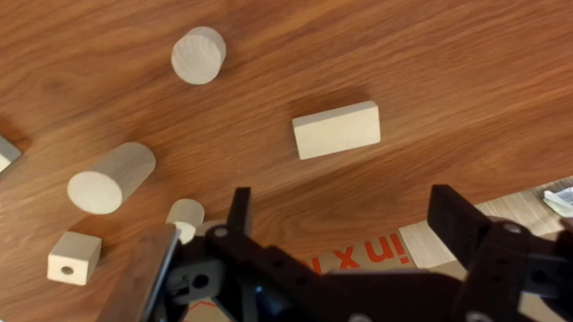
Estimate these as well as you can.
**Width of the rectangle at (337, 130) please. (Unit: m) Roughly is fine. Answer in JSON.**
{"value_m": 0.03}

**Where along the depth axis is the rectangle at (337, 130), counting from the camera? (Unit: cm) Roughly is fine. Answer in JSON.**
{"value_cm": 24}

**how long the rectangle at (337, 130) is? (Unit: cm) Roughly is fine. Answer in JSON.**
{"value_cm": 6}

